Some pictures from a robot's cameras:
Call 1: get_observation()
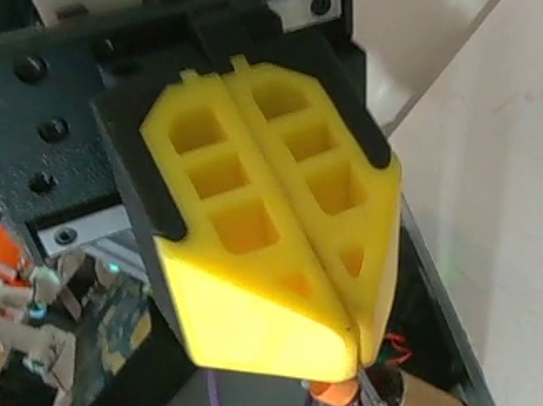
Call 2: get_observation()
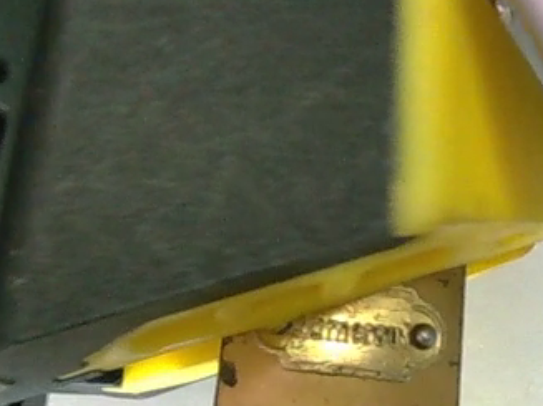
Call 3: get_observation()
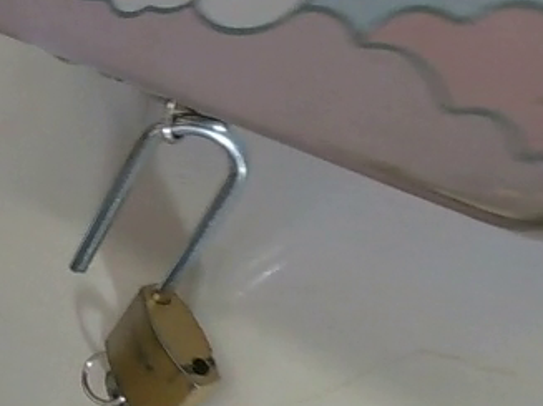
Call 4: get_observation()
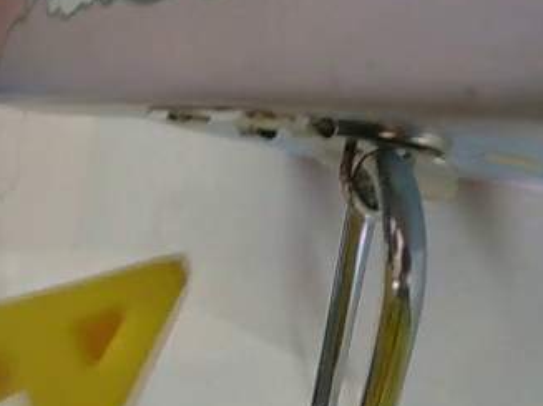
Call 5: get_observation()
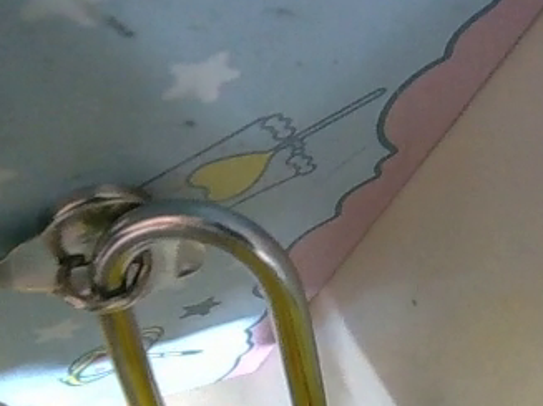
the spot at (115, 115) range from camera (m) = 0.065
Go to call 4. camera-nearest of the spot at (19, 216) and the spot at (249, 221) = spot at (249, 221)
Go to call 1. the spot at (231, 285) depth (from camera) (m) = 0.115
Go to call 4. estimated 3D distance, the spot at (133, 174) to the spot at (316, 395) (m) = 0.132
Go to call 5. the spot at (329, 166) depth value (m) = 0.082
